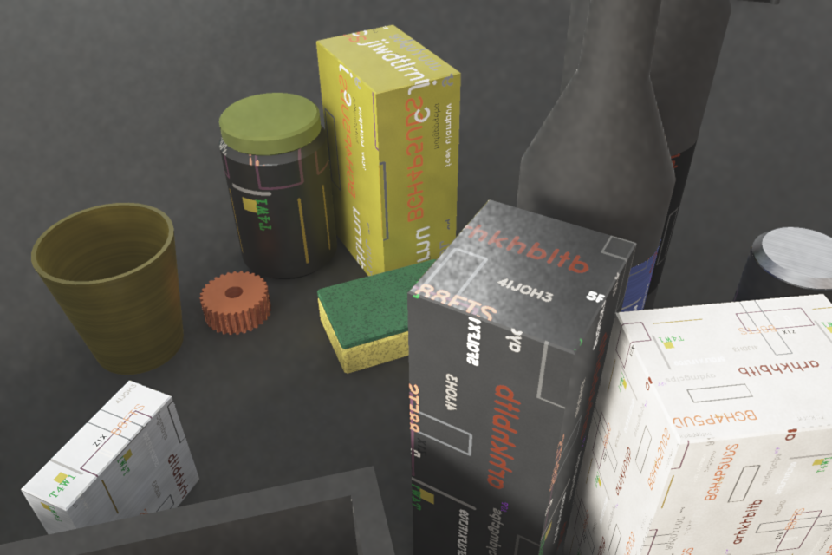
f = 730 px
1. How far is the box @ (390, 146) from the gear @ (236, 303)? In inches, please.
Around 6.5 inches
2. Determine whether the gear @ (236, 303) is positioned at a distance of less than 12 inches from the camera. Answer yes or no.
No
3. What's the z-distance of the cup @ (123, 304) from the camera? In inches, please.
Around 18.2 inches
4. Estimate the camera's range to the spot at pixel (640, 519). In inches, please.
Around 11.2 inches
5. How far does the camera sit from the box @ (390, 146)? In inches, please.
Around 19.3 inches
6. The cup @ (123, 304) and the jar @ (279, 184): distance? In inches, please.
Around 5.4 inches
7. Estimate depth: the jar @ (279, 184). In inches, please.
Around 20.8 inches
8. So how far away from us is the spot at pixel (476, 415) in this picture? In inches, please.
Around 11.9 inches
